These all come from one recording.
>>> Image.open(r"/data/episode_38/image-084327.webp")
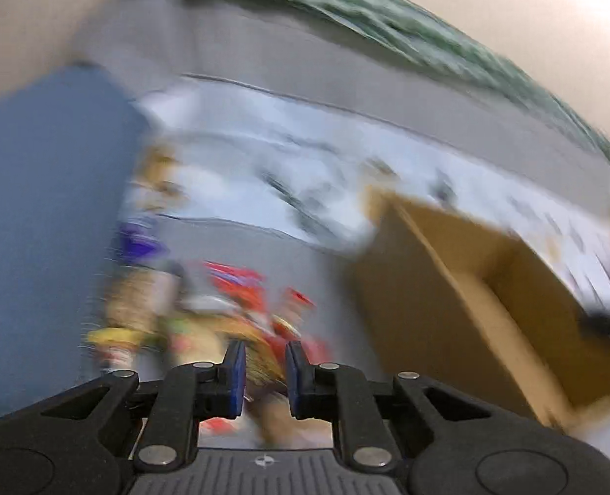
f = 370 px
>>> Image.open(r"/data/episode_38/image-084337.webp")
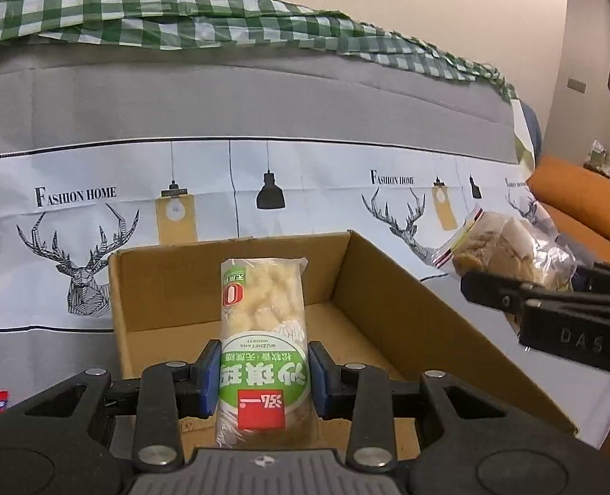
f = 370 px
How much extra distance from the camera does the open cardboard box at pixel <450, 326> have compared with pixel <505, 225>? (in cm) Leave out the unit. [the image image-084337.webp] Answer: 13.1
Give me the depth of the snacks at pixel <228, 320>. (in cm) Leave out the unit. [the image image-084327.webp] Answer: 31.1
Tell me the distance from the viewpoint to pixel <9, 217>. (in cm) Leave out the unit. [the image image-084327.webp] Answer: 14.5
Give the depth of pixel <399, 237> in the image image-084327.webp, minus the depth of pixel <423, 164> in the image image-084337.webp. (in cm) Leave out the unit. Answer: -41.8
